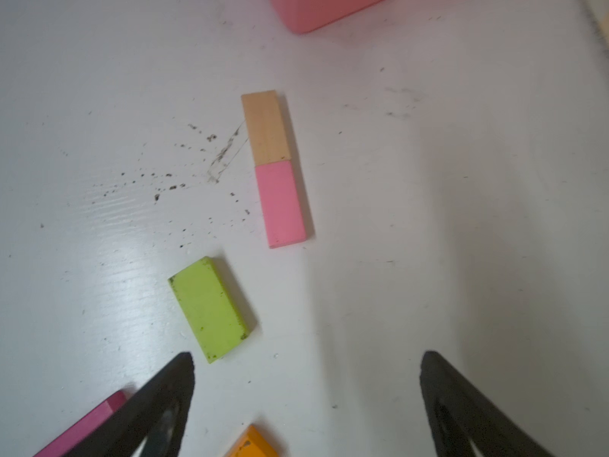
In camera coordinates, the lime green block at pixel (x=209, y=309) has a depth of 0.18 meters.
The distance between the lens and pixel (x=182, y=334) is 0.18 meters.
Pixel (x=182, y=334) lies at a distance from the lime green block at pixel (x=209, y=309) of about 0.03 meters.
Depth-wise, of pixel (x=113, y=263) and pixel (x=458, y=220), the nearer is pixel (x=113, y=263).
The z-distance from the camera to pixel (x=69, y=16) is 0.22 meters.
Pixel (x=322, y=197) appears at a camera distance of 0.21 meters.
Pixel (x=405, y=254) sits 0.22 meters from the camera.
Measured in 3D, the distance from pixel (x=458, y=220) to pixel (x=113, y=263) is 0.28 meters.
